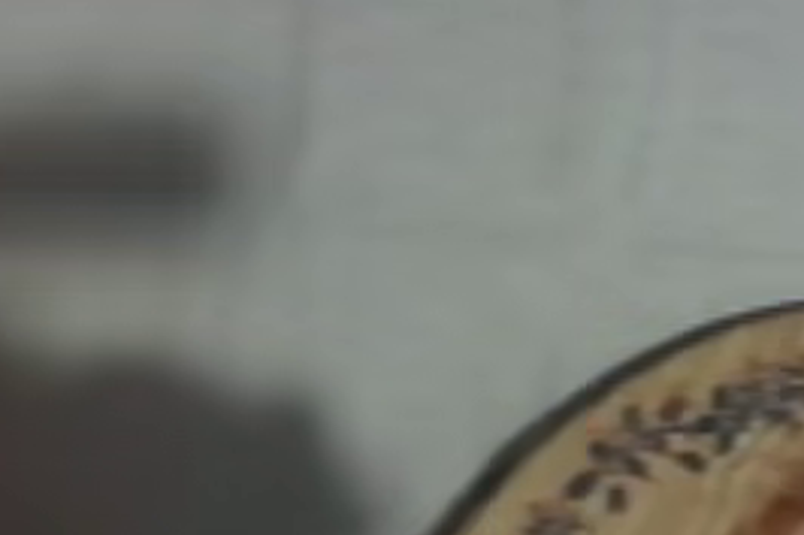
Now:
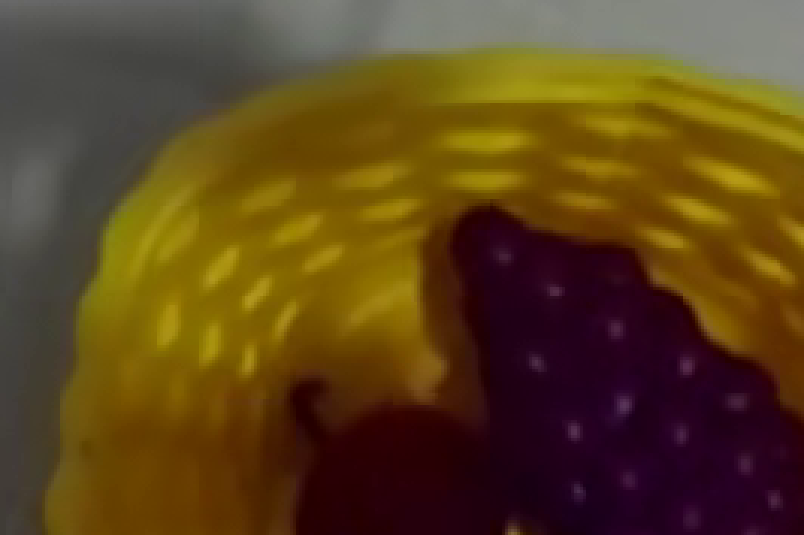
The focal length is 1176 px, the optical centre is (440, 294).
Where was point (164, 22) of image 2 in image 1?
out of view
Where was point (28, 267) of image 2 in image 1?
out of view
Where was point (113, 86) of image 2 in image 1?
out of view
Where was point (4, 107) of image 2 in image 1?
out of view
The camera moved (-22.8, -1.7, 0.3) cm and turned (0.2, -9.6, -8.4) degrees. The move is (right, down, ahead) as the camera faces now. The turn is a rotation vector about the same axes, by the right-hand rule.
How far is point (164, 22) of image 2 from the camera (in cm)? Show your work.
Match in image 1: out of view, so can't triangulate
Depth by eye ≈ 32.9 cm
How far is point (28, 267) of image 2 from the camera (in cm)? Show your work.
Match in image 1: out of view, so can't triangulate
Depth by eye ≈ 32.3 cm
